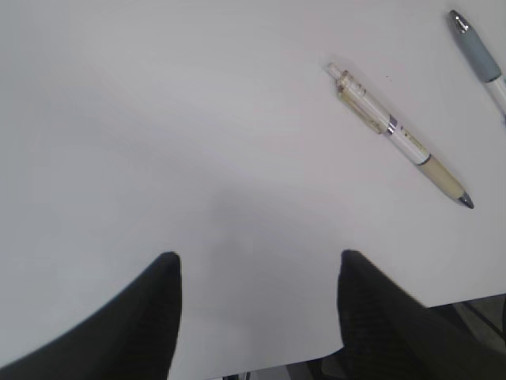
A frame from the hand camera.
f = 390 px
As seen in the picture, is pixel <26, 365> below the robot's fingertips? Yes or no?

yes

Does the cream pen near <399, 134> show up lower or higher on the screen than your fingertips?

higher

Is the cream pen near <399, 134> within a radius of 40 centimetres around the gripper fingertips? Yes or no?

yes

